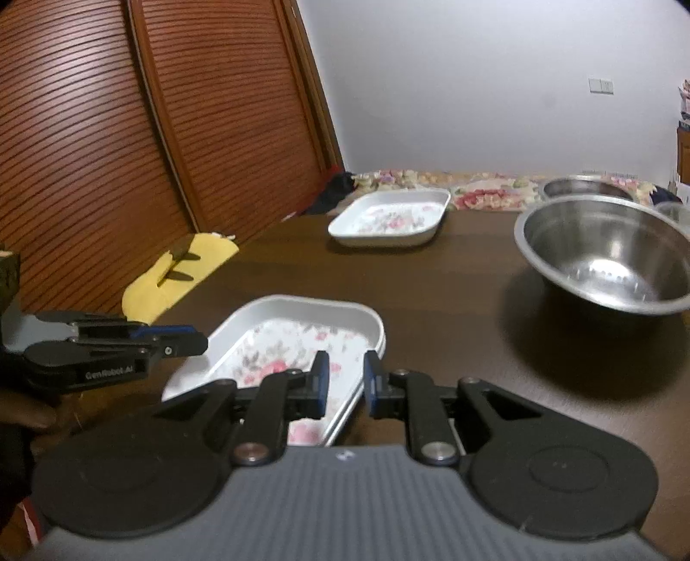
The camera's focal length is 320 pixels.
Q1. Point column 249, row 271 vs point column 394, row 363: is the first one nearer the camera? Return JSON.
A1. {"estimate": false}

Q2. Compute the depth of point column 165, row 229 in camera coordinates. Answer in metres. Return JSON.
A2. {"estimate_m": 0.833}

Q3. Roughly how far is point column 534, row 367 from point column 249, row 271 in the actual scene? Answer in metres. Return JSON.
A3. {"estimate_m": 0.359}

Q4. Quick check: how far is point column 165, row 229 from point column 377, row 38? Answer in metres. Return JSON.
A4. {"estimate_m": 1.895}

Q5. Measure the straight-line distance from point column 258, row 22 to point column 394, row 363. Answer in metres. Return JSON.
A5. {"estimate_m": 1.374}

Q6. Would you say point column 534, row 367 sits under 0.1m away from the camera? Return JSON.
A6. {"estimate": false}

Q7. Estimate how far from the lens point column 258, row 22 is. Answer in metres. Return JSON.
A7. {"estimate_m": 0.932}

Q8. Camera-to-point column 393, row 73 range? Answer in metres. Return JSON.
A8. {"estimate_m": 1.818}

